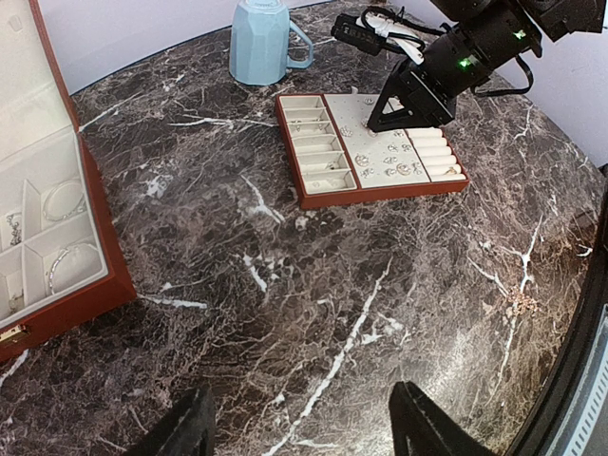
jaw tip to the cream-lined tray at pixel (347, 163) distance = 28 cm.
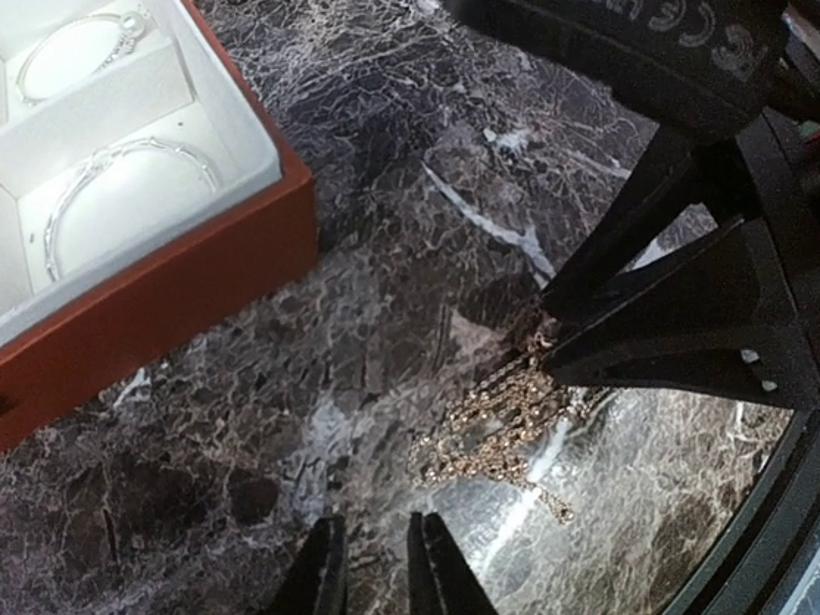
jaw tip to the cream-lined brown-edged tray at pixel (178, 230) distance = 8 cm.
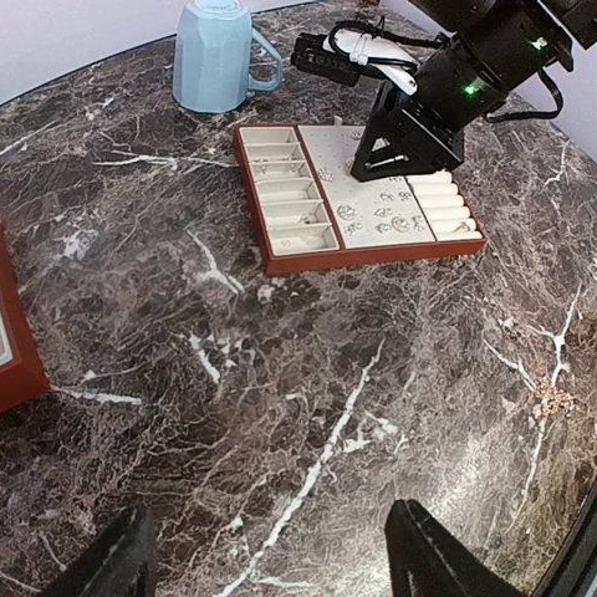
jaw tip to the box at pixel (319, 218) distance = 28 cm.
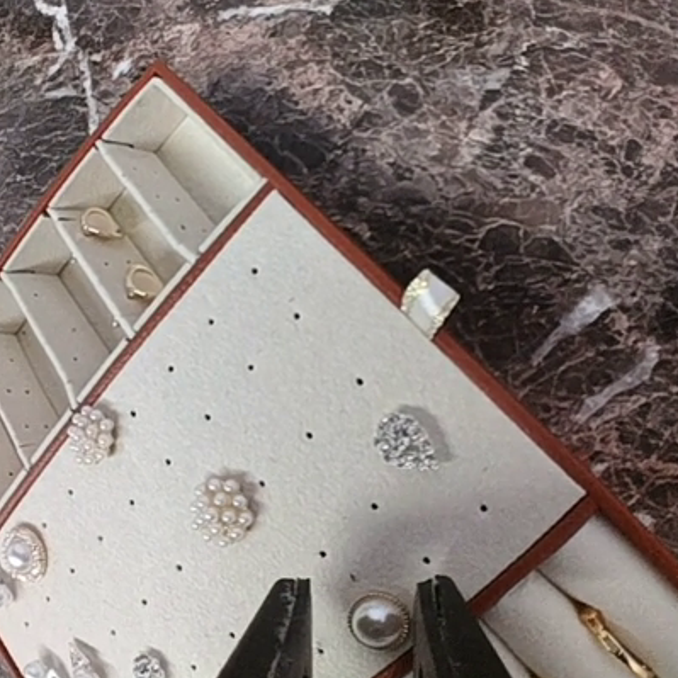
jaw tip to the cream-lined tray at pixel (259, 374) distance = 5 cm.
